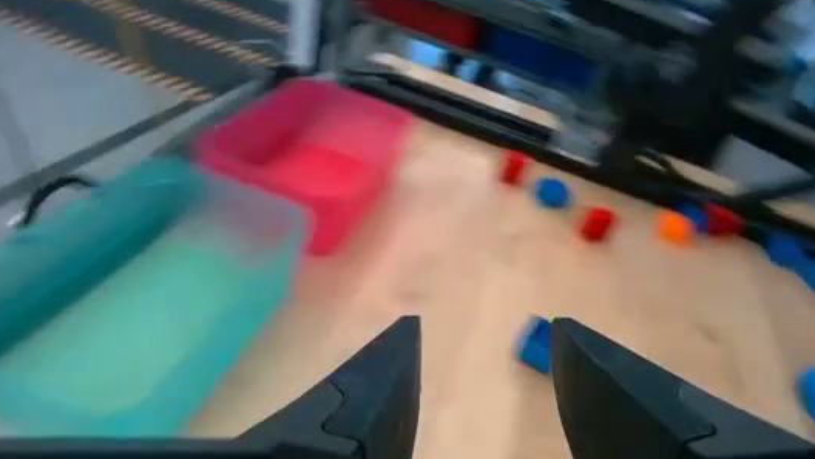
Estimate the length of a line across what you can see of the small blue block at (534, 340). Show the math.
Physical size ≈ 3.8 cm
Endpoints: (534, 317), (534, 368)
Apparent size = 368 − 317 = 51 px
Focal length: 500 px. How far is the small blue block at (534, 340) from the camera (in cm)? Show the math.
Depth = focal length × physical size ÷ apparent size = 500 × 3.8 ÷ 51 = 37.3 cm
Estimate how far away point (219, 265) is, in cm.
37.7
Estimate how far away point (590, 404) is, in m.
0.085
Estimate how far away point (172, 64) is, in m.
2.254
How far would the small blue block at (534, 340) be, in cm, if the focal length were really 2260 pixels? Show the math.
Depth = focal length × physical size ÷ apparent size = 2260 × 3.8 ÷ 51 = 168.4 cm
